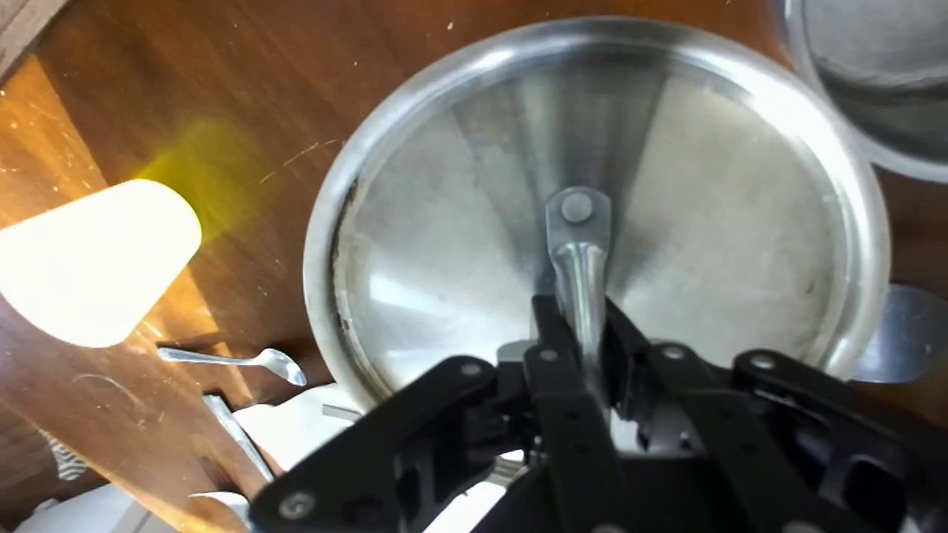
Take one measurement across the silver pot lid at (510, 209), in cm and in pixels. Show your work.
Physical size ≈ 17.1 cm
Edge pixels: (310, 223), (876, 186)
Size in the image = √((876 − 310)² + (223 − 186)²) = 567 px
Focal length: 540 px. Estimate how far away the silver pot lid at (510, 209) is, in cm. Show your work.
Distance from the camera = focal length × physical size / size in the image = 540 × 17.1 / 567 = 16.3 cm
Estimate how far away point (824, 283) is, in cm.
17.4
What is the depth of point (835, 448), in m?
0.10
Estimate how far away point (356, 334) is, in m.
0.20
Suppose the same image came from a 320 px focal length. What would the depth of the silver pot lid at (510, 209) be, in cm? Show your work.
Distance from the camera = focal length × physical size / size in the image = 320 × 17.1 / 567 = 9.7 cm
